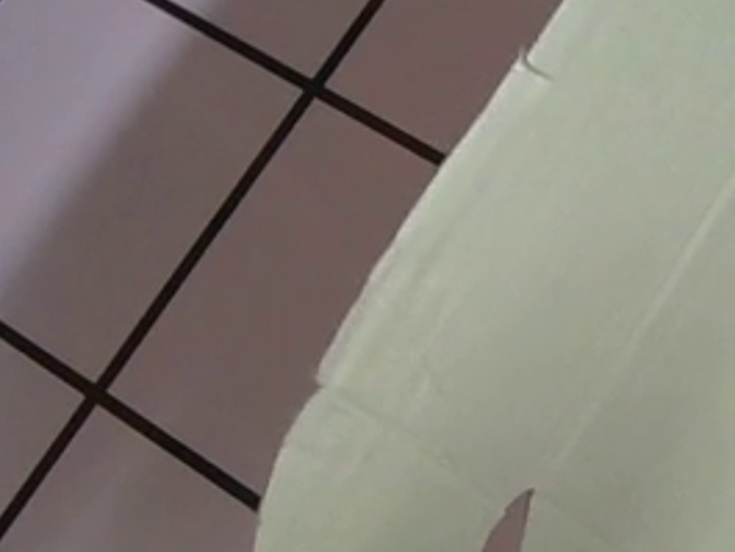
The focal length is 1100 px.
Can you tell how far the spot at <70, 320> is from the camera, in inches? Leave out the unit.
12.1
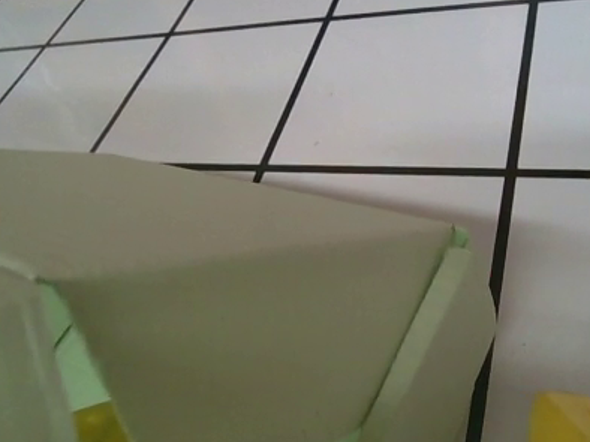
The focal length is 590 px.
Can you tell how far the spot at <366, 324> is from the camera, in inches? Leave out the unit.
4.4
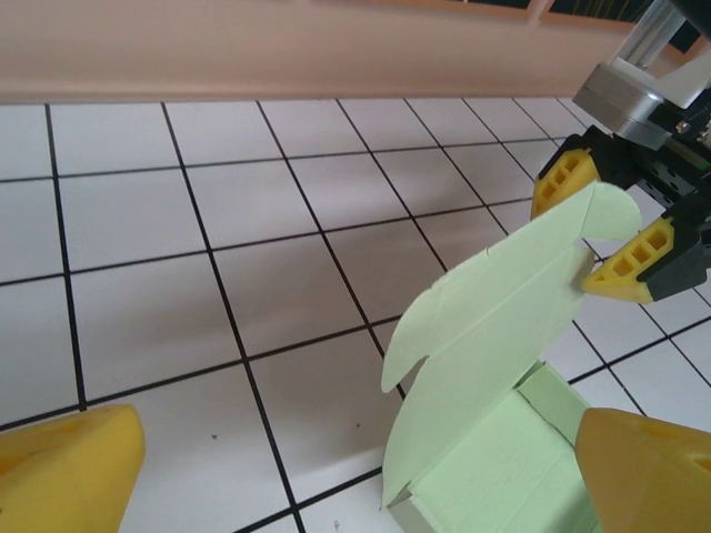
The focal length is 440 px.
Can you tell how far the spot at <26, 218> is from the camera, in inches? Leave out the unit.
12.9
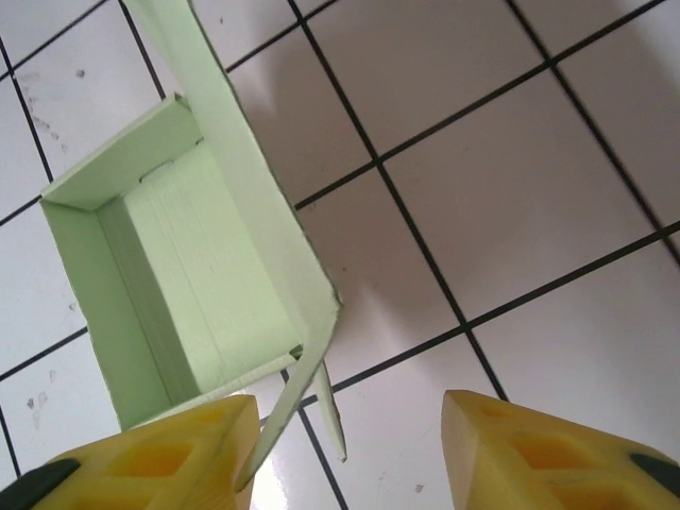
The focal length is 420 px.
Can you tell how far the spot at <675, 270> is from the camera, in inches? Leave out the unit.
7.6
